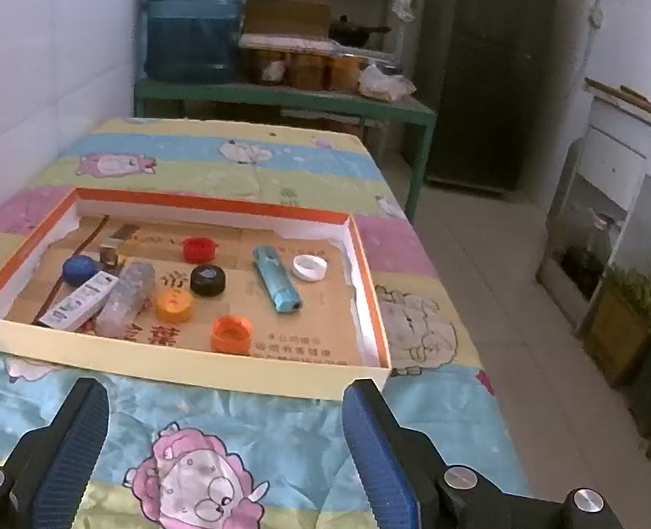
Q1. Who is nearer to the camera, the spot at pixel (195, 161) or the spot at pixel (127, 113)?
A1. the spot at pixel (195, 161)

Q2. I'm wondering how far the spot at pixel (176, 294) is from the spot at pixel (127, 113). A rough figure will do. Don't use digits.
A2. eight hundred fifty-four millimetres

Q3. Depth of the spot at pixel (176, 294) from the viewer? A rough figure will do. Don't use digits.
A3. three hundred forty-two millimetres

Q4. How far into the scene is the spot at pixel (212, 377), counting from the camera? A rough figure will do. Don't use digits.
A4. two hundred eighty-four millimetres

